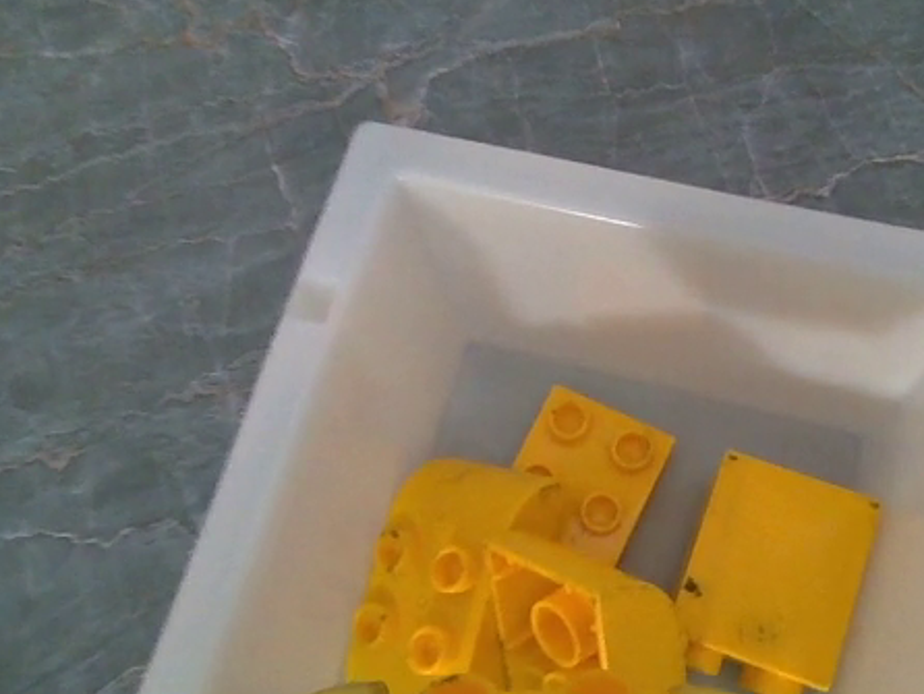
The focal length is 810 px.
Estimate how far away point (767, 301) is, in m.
0.143
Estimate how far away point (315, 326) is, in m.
0.132
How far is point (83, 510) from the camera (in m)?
0.210
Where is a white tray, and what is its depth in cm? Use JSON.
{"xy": [891, 363], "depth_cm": 15.0}
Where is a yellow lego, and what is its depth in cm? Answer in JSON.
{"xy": [773, 581], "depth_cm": 15.5}
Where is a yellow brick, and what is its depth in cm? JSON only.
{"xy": [423, 624], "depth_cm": 16.1}
